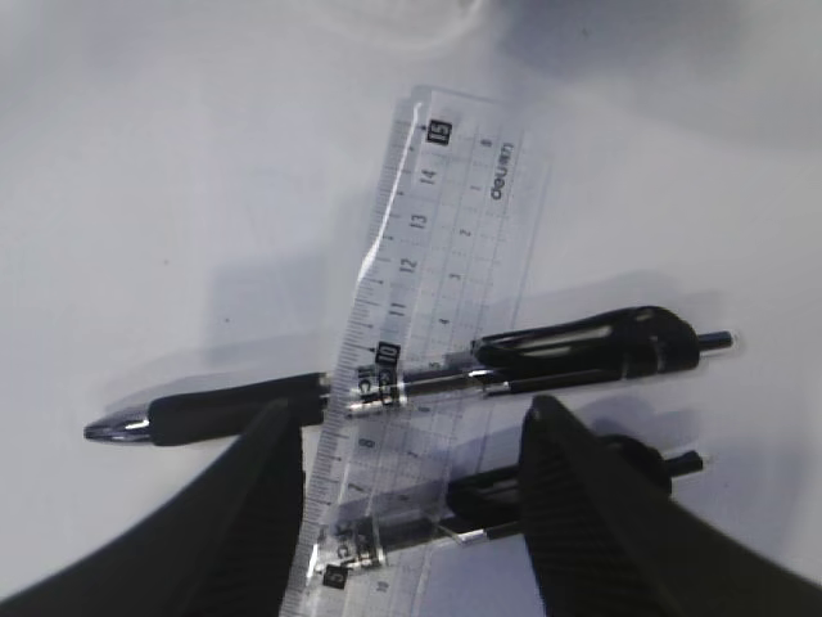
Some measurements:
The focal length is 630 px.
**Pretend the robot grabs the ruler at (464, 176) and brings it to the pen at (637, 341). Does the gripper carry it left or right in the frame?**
Right.

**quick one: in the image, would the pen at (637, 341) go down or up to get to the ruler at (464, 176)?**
Up.

